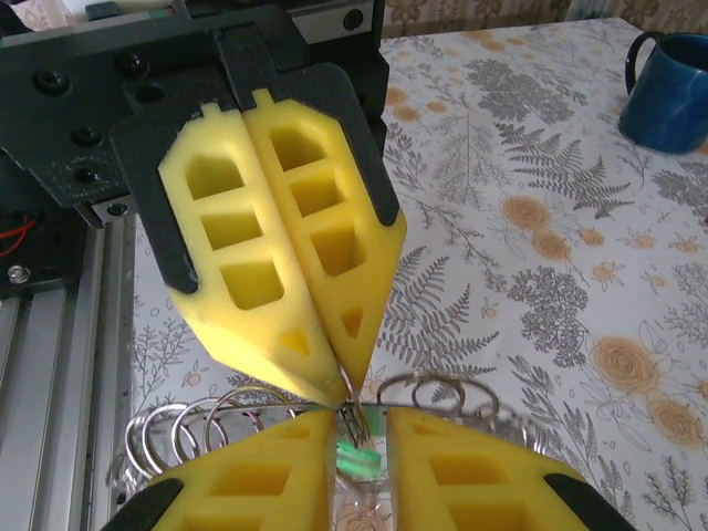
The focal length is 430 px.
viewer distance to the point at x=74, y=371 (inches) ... 10.7
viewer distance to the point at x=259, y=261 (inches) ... 3.4
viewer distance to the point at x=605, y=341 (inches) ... 11.6
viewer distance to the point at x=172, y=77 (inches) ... 3.7
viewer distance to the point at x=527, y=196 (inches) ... 15.3
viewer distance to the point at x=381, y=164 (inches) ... 3.7
